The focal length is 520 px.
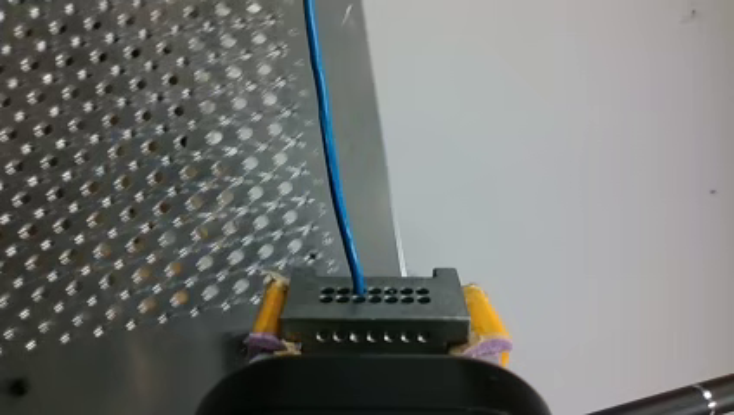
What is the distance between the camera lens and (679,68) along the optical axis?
43.6cm

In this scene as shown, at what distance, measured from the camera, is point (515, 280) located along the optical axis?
41.8cm

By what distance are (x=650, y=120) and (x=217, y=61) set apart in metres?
0.344

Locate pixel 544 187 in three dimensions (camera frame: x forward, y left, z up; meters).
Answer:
(0.419, -0.140, 0.028)

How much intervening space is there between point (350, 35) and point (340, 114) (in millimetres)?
54

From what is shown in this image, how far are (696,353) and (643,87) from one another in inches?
9.23

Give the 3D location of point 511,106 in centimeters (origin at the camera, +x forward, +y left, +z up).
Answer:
(40.8, -11.1, 9.1)

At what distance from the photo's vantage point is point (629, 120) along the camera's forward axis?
1.402 ft

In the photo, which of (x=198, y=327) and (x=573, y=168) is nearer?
(x=198, y=327)

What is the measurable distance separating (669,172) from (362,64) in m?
0.277

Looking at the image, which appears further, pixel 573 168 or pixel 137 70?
pixel 573 168

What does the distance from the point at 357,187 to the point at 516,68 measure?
0.531 feet

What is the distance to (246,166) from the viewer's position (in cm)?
34.8

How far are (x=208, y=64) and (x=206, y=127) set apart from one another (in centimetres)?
4.0

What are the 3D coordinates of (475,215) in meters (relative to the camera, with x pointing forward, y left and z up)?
(0.409, -0.083, 0.005)

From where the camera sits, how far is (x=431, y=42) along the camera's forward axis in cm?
39.2

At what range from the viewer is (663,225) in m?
0.443

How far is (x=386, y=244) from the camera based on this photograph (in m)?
0.367

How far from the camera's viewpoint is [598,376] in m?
0.437

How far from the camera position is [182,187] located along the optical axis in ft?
1.118

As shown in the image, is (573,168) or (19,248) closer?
(19,248)
